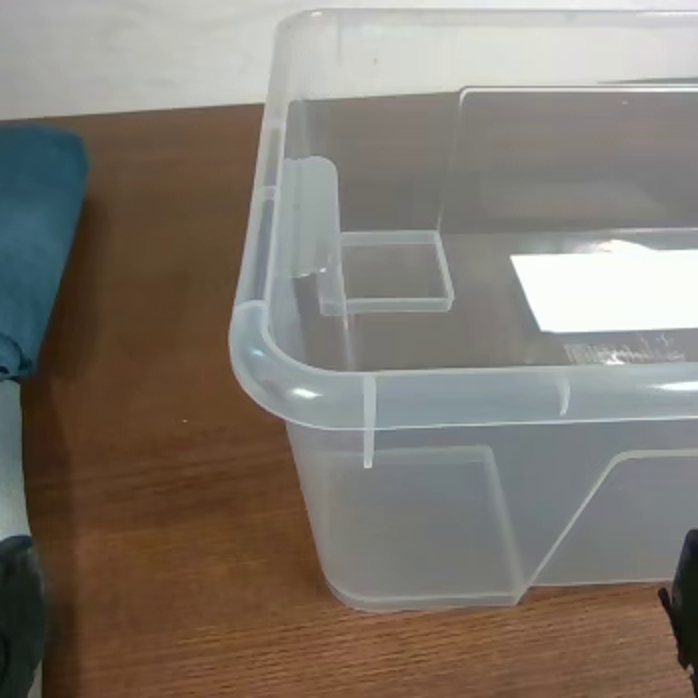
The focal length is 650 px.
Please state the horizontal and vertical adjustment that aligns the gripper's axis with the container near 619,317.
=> Right: 141 mm, down: 76 mm.
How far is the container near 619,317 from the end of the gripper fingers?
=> 308 mm.
